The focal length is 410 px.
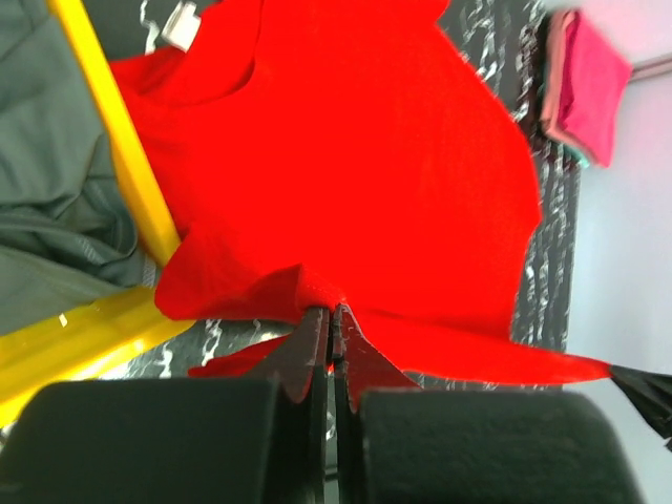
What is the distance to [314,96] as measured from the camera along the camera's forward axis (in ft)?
1.28

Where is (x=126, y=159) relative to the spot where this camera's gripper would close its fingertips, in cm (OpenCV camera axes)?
(-12.2, -7.6, 9.0)

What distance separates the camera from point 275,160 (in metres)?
0.36

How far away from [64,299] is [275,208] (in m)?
0.18

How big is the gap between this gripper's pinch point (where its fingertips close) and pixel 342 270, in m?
0.27

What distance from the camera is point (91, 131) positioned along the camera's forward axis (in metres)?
0.23

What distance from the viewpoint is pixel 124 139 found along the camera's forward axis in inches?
9.39

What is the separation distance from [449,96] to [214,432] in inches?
21.96

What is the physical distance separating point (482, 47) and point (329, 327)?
61.7 cm

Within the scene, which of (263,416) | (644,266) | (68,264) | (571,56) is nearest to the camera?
(263,416)

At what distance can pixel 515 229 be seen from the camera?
0.63 metres

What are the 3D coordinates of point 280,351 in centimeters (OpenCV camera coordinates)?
(-1.3, 2.2, 9.4)

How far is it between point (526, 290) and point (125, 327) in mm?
625

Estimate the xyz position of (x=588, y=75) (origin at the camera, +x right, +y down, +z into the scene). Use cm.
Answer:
(44.7, -32.2, 72.1)

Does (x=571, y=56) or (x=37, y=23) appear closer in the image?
(x=37, y=23)

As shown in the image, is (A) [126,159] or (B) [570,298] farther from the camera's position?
(B) [570,298]

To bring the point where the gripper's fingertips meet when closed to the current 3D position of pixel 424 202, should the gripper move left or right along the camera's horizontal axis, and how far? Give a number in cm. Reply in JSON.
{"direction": "right", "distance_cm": 10.8}

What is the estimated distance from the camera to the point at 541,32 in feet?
2.35

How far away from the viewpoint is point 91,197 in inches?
10.02

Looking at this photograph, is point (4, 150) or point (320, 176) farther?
point (320, 176)

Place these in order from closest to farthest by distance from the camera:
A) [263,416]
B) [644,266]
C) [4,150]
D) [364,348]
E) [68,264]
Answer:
[263,416] → [364,348] → [4,150] → [68,264] → [644,266]

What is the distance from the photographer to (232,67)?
337 mm

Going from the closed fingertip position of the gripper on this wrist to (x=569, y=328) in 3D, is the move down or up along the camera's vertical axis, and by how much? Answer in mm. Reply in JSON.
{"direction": "down", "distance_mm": 126}

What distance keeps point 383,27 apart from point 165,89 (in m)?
0.26

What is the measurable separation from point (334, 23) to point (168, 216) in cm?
27.1

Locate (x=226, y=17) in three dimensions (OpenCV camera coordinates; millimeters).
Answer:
(-92, -197, 334)

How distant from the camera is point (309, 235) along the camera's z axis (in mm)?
388
